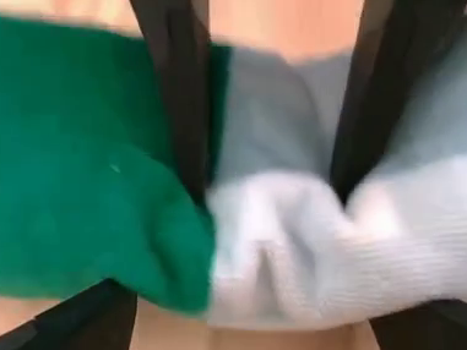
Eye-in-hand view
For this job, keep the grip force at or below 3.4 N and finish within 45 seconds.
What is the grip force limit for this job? 3.4 N
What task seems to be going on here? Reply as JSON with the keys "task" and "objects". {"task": "handling or folding fabric", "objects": ["green fabric", "grey and white fabric"]}
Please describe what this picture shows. A blurry close-up shows dark gripper fingers over bunched green and grey-white fabric on a light brown surface.
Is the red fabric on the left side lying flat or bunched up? It's green, not red, and somewhat bunched up.
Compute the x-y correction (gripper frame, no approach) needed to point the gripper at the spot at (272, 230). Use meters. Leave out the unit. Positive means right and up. (+0.002, +0.021)
